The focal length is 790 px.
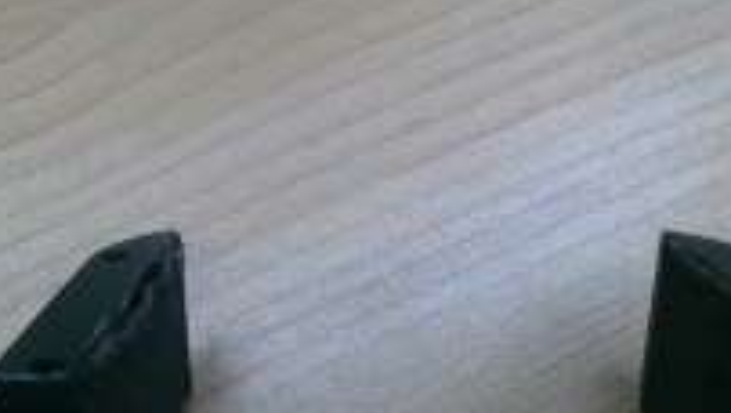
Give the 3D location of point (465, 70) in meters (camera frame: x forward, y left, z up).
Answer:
(0.138, -0.017, 0.023)

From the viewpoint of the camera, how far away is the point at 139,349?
77 millimetres

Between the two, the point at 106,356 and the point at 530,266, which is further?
the point at 530,266

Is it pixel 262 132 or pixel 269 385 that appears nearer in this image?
pixel 269 385

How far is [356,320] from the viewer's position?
11.3 cm

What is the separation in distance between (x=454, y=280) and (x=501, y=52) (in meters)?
0.046

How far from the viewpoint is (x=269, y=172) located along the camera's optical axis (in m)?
0.126

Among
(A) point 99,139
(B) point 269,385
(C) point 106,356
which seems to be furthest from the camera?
(A) point 99,139

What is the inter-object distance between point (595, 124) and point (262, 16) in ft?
0.203

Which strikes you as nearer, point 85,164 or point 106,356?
point 106,356

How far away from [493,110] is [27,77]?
81 millimetres

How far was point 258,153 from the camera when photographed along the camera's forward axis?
0.419 feet

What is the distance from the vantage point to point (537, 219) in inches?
4.82

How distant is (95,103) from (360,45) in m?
0.047

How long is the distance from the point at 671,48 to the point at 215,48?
81mm

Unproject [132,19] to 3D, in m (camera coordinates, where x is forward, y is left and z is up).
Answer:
(0.143, 0.043, 0.034)

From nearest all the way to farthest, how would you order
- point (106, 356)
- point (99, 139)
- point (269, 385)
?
1. point (106, 356)
2. point (269, 385)
3. point (99, 139)

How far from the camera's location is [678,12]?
14.7 centimetres

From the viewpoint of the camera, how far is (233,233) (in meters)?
0.120

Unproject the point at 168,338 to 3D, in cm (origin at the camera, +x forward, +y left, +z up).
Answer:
(8.7, 2.2, -1.5)

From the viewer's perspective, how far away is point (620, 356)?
0.363 feet

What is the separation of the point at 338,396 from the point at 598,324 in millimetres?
39

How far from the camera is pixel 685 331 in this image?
3.23 inches
